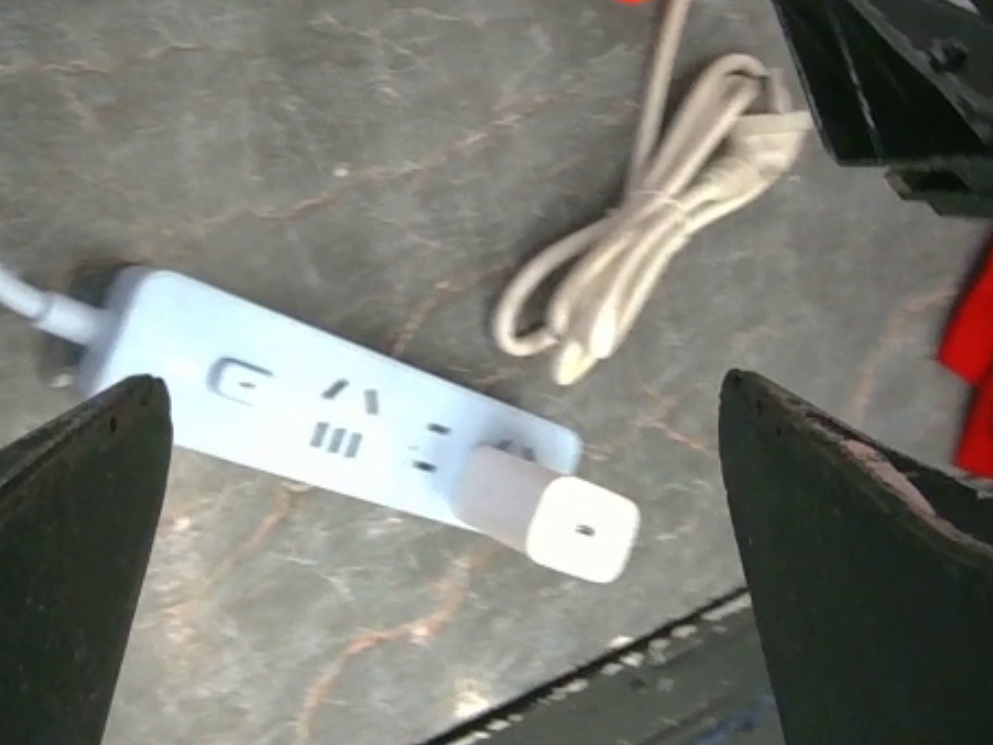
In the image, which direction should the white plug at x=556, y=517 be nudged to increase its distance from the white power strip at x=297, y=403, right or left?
Right.
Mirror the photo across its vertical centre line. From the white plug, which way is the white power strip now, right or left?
Right.
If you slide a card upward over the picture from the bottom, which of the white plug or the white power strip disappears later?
The white power strip.
